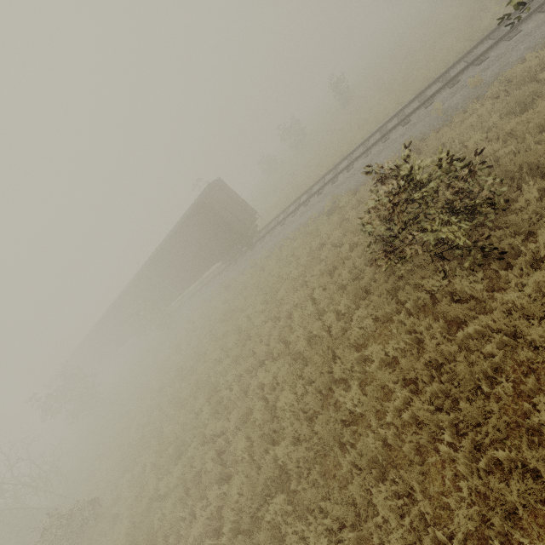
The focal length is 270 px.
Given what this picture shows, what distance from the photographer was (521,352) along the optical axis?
4.41 m

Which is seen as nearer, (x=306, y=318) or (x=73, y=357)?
(x=306, y=318)

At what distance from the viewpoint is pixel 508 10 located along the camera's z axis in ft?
39.2

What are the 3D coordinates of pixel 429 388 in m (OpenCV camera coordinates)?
(2.85, 2.11, 4.94)

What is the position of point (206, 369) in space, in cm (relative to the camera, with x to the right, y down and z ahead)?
(-338, 495, 1395)

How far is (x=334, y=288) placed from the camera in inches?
359

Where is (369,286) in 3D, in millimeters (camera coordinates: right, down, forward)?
(2965, 431, 8359)

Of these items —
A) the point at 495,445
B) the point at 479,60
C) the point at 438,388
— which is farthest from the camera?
the point at 479,60

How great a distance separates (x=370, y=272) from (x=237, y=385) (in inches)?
255

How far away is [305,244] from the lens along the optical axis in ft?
44.3

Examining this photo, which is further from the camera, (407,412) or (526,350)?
(407,412)

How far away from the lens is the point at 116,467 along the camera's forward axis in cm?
1316

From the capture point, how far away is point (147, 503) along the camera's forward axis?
373 inches

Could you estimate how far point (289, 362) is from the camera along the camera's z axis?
28.2 feet

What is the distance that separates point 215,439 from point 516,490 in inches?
325

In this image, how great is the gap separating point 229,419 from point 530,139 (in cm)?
1139

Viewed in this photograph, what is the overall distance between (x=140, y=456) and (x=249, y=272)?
35.8 feet

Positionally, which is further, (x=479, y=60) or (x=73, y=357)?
(x=73, y=357)

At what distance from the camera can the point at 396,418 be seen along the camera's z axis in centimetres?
536

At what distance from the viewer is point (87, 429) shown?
23719 millimetres

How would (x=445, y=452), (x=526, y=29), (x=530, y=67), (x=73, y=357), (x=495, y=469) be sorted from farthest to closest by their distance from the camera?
(x=73, y=357) → (x=526, y=29) → (x=530, y=67) → (x=445, y=452) → (x=495, y=469)

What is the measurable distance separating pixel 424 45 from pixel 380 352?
1012 inches
